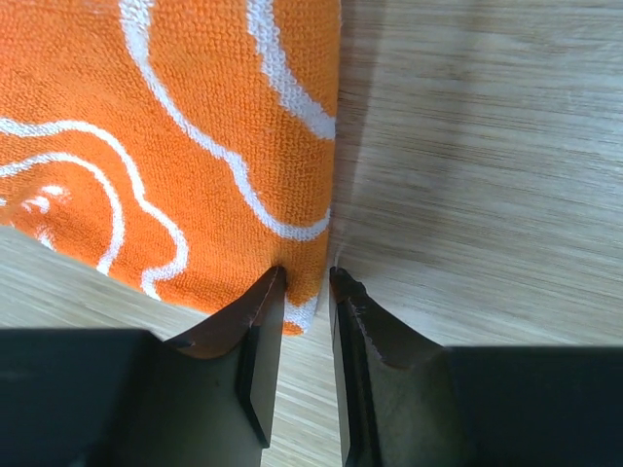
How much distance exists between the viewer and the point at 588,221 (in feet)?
0.341

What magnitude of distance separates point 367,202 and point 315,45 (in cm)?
5.2

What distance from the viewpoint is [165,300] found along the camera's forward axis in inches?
6.62

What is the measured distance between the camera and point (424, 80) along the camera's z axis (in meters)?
0.103

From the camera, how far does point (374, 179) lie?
0.124 m

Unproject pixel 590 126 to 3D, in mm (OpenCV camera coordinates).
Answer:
(69, -26, 93)

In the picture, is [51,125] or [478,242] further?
[51,125]

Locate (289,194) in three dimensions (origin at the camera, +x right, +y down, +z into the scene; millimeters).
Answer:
(-7, -12, 120)

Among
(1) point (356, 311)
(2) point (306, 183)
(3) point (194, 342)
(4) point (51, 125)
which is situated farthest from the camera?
(4) point (51, 125)

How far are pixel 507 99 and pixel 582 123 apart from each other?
0.019 m

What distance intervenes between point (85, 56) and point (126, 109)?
0.019 metres

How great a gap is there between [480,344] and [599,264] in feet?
0.162

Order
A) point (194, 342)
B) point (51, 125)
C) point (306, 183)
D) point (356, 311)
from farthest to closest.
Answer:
point (51, 125) → point (306, 183) → point (356, 311) → point (194, 342)

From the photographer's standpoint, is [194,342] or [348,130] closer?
[194,342]

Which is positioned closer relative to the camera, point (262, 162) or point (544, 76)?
point (544, 76)

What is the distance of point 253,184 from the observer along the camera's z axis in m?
0.124

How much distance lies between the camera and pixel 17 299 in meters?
0.295

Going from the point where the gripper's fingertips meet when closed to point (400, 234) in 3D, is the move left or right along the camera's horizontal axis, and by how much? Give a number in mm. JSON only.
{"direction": "right", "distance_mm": 33}

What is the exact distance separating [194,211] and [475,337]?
4.49 inches

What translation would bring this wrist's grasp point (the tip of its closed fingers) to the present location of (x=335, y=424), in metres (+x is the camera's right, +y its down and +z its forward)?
(0.015, 0.086, 0.056)

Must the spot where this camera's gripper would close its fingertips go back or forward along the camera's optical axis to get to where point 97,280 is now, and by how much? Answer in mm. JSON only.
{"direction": "forward", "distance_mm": 80}

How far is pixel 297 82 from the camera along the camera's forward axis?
0.102 meters

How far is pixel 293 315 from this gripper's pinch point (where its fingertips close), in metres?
0.016

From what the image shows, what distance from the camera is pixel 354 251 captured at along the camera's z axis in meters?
0.141

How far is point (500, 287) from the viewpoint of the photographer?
125 mm

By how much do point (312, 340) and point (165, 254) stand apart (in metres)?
0.076

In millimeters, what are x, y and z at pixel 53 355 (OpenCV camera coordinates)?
(-23, 11, 33)
